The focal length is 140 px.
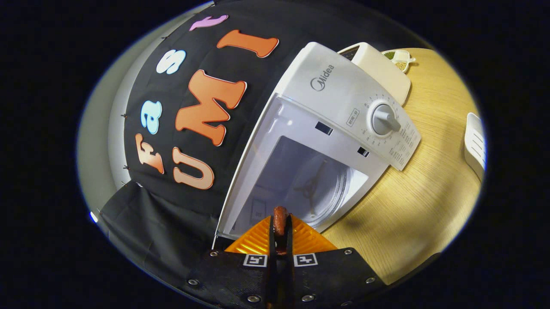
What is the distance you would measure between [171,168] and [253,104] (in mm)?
665

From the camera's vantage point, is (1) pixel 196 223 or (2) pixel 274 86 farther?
(1) pixel 196 223

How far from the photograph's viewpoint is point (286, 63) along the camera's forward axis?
0.452 metres

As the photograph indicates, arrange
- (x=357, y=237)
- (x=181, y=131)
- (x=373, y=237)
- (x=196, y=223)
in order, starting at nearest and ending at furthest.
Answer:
(x=373, y=237)
(x=357, y=237)
(x=181, y=131)
(x=196, y=223)

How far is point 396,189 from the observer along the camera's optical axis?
0.177 metres

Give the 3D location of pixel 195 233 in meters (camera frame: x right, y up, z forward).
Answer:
(-0.557, -0.557, 0.689)

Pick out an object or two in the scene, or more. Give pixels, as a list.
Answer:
- glass turntable (320,189)
- open microwave (339,111)
- small sausage (280,219)

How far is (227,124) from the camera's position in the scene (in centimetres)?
57.8

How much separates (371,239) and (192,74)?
86.5 cm

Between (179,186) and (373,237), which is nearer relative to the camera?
(373,237)

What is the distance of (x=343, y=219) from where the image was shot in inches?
10.13

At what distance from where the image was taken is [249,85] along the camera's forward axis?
1.626 ft

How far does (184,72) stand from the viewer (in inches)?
16.29

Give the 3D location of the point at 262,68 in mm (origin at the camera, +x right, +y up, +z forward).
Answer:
(-68, 431, 460)

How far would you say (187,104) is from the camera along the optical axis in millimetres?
504

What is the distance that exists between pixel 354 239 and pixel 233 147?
0.623m

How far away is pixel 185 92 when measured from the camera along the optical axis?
470 mm

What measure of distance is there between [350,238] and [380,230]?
0.069 meters
